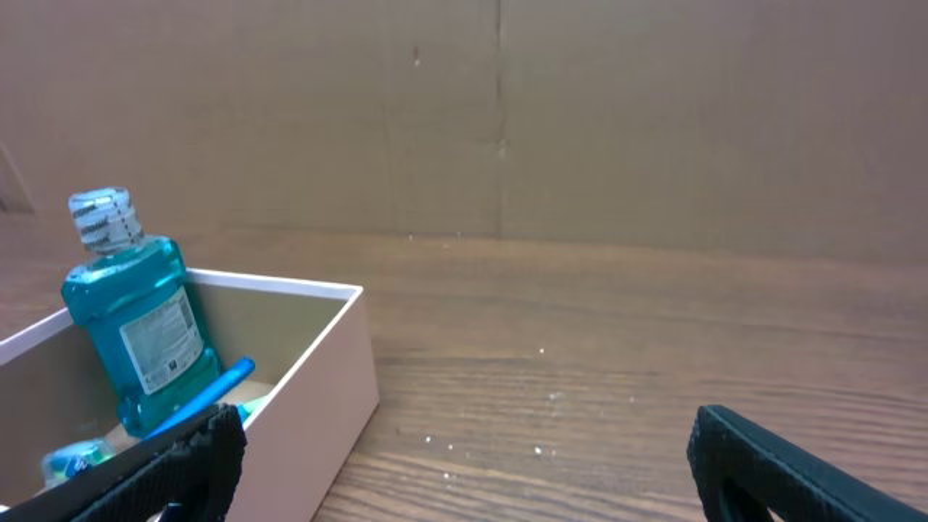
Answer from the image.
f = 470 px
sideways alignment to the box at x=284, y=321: 13.1 cm left
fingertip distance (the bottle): 28.6 cm
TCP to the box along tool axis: 22.4 cm
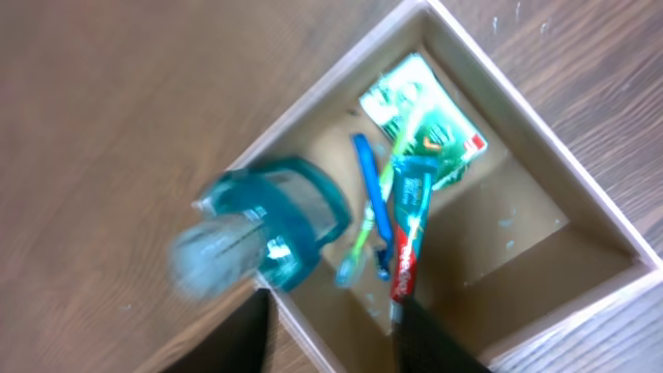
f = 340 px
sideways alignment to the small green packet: 5.6 cm right
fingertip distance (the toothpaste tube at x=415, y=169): 17.2 cm
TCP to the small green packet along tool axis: 17.6 cm
